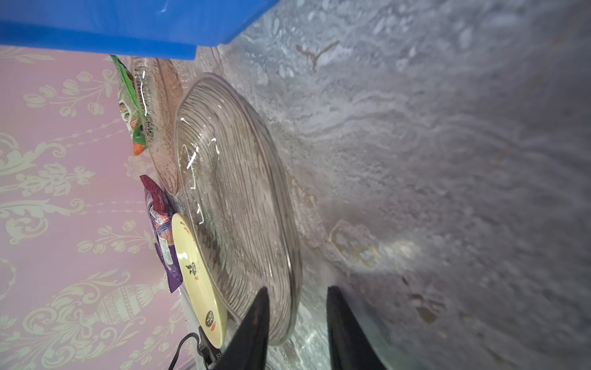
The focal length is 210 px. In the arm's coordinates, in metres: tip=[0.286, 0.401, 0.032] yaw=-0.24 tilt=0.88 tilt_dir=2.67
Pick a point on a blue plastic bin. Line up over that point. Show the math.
Blue plastic bin: pixel (163, 28)
Spot straight below the gripper: (317, 282)
Error right in the image ≈ -0.059 m
Error up in the image ≈ 0.109 m
Image right, in the arm's axes = (cos(yaw), sin(yaw)) = (cos(-0.24), sin(-0.24)) = (0.971, -0.238)
Image up, in the arm's axes = (-sin(yaw), cos(yaw)) = (0.238, 0.971)
Move = error right · image right + error up · image up = -0.059 · (0.971, -0.238) + 0.109 · (0.238, 0.971) = (-0.031, 0.120) m
New position = tip + move = (0.286, 0.401) + (-0.031, 0.120) = (0.255, 0.521) m
Distance to move = √((-0.031)² + 0.120²) = 0.124 m
Already lined up (within 0.02 m)? 0.124 ≥ 0.02, so no
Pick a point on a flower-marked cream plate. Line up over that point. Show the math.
Flower-marked cream plate: pixel (198, 273)
Spot straight below the gripper: (317, 282)
Error right in the image ≈ -0.225 m
Error up in the image ≈ -0.129 m, after correcting for the viewing angle (in raw pixels, the point is above the landing spot)
Image right, in the arm's axes = (cos(yaw), sin(yaw)) = (cos(-0.24), sin(-0.24)) = (0.971, -0.238)
Image up, in the arm's axes = (-sin(yaw), cos(yaw)) = (0.238, 0.971)
Move = error right · image right + error up · image up = -0.225 · (0.971, -0.238) + (-0.129) · (0.238, 0.971) = (-0.249, -0.072) m
New position = tip + move = (0.286, 0.401) + (-0.249, -0.072) = (0.037, 0.329) m
Distance to move = √((-0.249)² + (-0.072)²) = 0.259 m
Already lined up (within 0.02 m)? 0.259 ≥ 0.02, so no
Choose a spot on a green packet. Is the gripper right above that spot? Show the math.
Green packet: pixel (128, 98)
Spot straight below the gripper: (317, 282)
Error right in the image ≈ -0.390 m
Error up in the image ≈ 0.100 m
Image right, in the arm's axes = (cos(yaw), sin(yaw)) = (cos(-0.24), sin(-0.24)) = (0.971, -0.238)
Image up, in the arm's axes = (-sin(yaw), cos(yaw)) = (0.238, 0.971)
Move = error right · image right + error up · image up = -0.390 · (0.971, -0.238) + 0.100 · (0.238, 0.971) = (-0.355, 0.190) m
New position = tip + move = (0.286, 0.401) + (-0.355, 0.190) = (-0.069, 0.591) m
Distance to move = √((-0.355)² + 0.190²) = 0.403 m
Lined up (within 0.02 m)? 0.403 ≥ 0.02, so no
